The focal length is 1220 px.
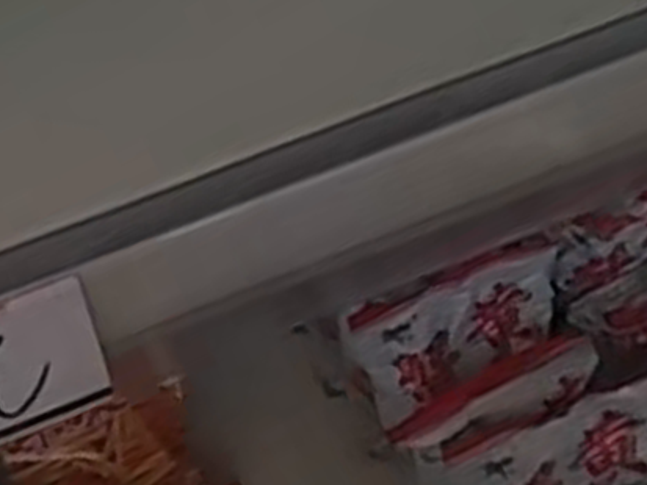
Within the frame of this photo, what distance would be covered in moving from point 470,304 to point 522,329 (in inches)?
1.67

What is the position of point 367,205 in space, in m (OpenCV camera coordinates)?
(0.010, -0.009, 0.302)

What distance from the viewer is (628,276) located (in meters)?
0.788

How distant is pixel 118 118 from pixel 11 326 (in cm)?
12.4

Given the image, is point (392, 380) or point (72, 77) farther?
point (392, 380)

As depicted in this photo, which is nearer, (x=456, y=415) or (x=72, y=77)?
(x=72, y=77)

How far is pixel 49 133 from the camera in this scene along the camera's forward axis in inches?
15.21

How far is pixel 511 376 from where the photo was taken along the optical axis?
2.374 feet

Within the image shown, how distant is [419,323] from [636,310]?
138 millimetres

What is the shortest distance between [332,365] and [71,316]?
1.747 feet

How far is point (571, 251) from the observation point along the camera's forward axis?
2.554 feet

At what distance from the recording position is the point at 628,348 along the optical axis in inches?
30.20

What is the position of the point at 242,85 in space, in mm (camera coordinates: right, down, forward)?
(-26, -51, 391)

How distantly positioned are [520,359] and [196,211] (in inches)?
18.31

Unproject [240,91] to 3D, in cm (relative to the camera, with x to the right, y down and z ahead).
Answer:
(-2.7, -4.9, 39.1)

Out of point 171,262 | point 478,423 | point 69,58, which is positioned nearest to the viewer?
point 171,262

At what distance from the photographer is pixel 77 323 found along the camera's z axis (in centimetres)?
29.0

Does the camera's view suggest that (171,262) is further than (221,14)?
No

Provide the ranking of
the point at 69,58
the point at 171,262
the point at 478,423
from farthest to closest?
the point at 478,423 → the point at 69,58 → the point at 171,262

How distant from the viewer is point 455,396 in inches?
28.60

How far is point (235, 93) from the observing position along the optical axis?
0.391m

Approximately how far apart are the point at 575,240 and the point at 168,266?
1.708 feet

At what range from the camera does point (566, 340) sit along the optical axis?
739 millimetres
